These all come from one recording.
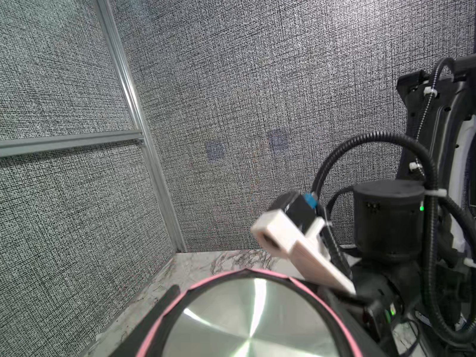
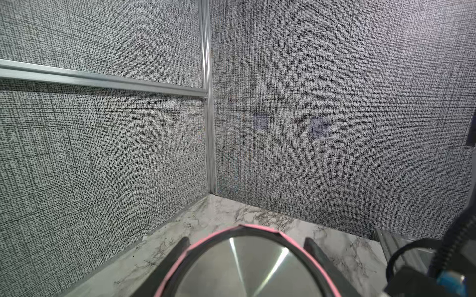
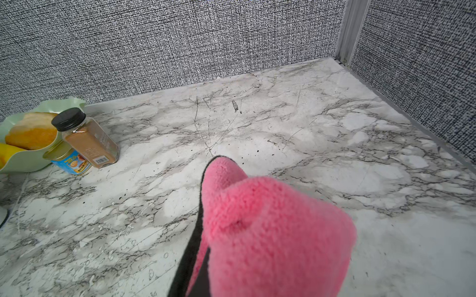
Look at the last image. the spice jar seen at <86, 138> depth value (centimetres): 28
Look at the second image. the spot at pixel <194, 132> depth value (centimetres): 77
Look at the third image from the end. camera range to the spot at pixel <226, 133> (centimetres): 70
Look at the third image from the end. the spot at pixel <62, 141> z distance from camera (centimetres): 52
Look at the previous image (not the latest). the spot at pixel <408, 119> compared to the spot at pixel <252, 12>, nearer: spot at pixel <408, 119>
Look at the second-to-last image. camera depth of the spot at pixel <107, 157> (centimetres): 48
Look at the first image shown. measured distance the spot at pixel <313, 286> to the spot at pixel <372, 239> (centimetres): 8
